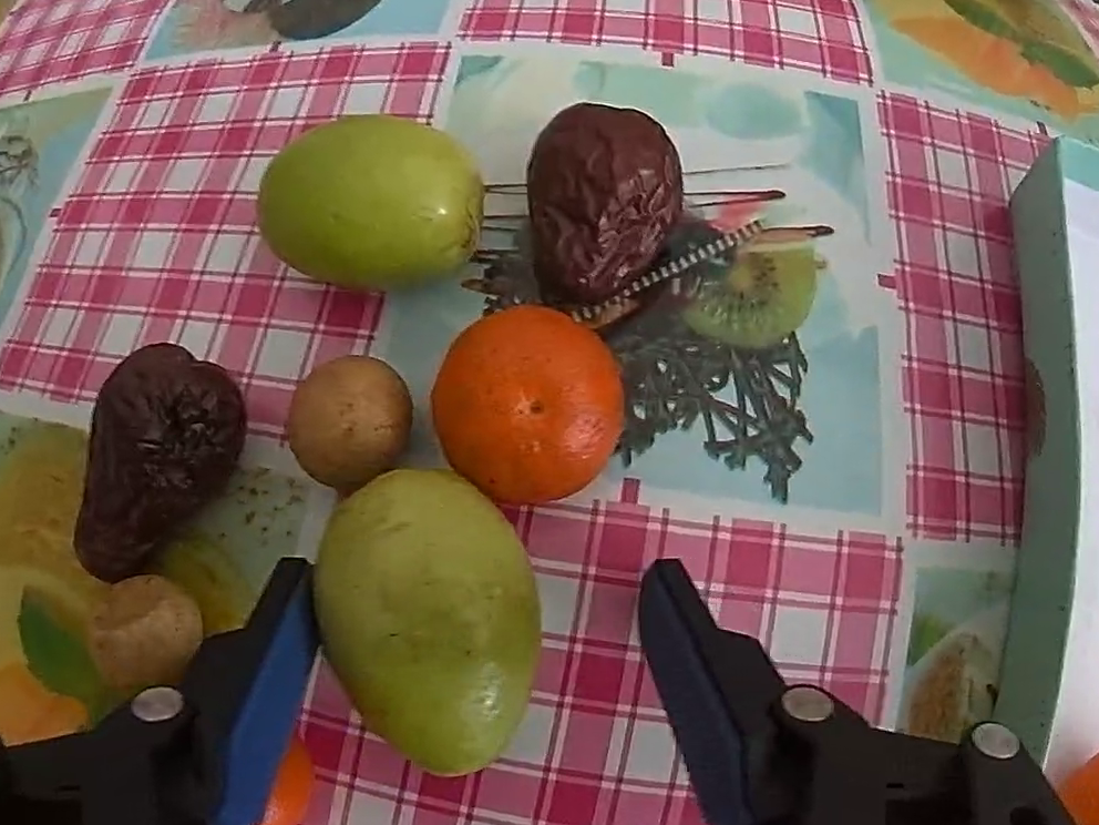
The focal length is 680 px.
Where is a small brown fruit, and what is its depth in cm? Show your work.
Position in the image: (351, 421)
Endpoints: (293, 453), (408, 388)
Span in pixels = √((408 - 293)² + (453 - 388)²) = 132 px
Real span ≈ 2.6 cm
Distance = focal length × real span / span in pixels = 680 × 2.6 / 132 = 13.4 cm
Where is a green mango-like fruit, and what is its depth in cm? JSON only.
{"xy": [429, 619], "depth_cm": 9.6}
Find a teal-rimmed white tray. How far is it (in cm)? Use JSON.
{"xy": [1033, 347], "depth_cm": 11.7}
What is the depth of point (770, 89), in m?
0.160
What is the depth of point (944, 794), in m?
0.057
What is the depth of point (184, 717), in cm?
7.1
